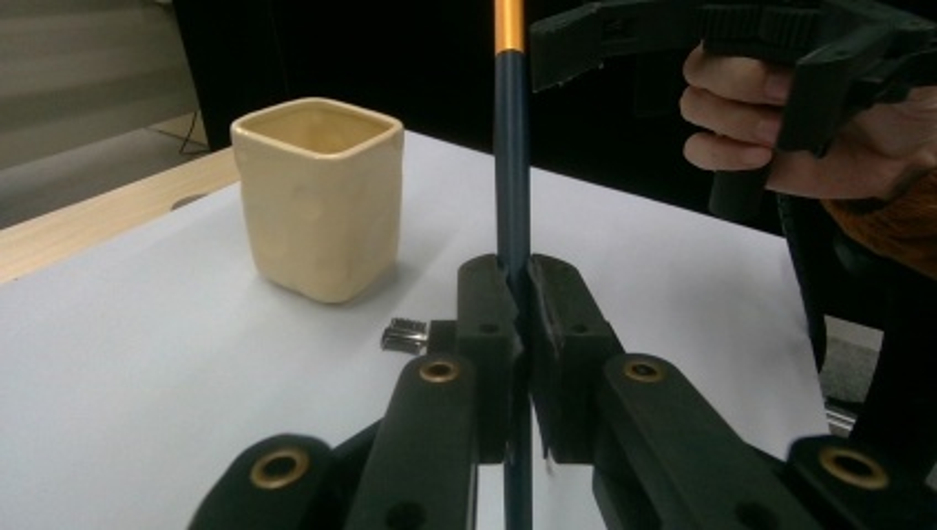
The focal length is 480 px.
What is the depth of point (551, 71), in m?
0.189
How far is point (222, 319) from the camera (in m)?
0.302
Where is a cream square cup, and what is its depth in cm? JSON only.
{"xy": [317, 204], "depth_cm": 27.3}
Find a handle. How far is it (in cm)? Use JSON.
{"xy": [737, 191], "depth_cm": 23.9}
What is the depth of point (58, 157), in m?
1.520
